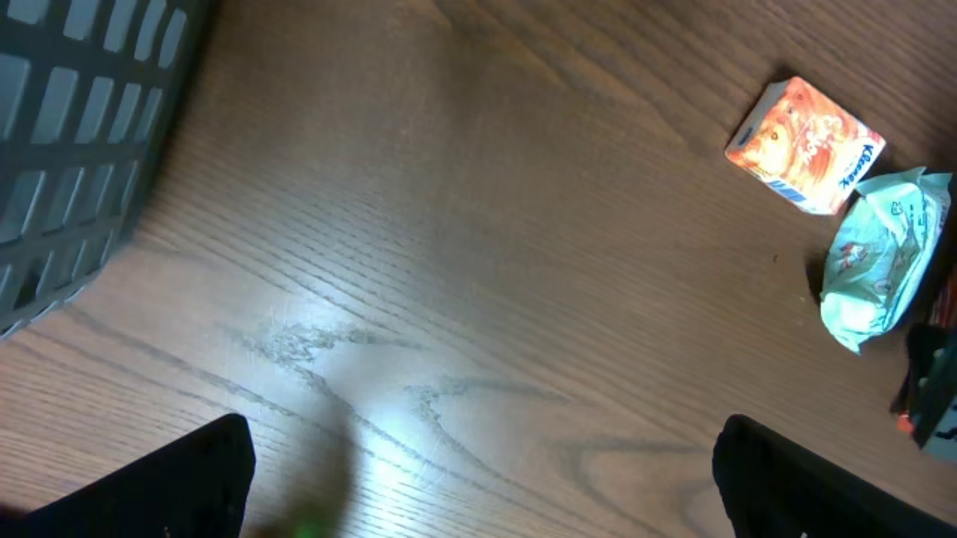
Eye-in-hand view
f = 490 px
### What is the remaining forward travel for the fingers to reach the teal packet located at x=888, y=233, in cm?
21.4

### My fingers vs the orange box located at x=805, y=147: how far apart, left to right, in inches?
right by 7.4

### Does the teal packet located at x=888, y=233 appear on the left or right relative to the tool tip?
right

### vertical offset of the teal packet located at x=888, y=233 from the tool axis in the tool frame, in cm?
down by 4.2

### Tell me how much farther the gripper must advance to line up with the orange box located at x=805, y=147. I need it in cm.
21.2

